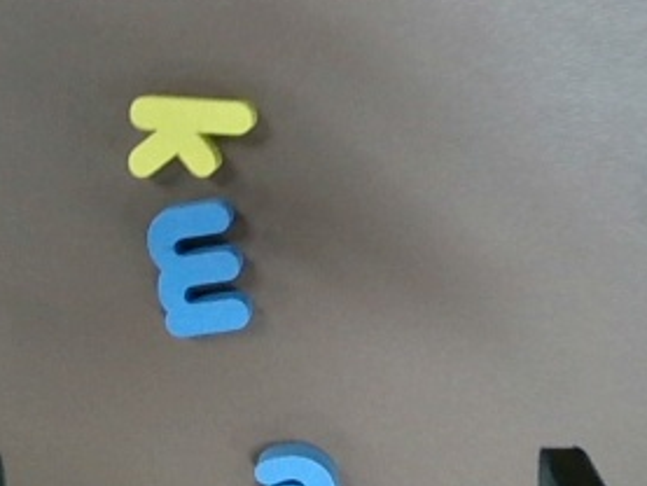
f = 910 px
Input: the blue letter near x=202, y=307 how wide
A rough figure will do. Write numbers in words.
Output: one inch
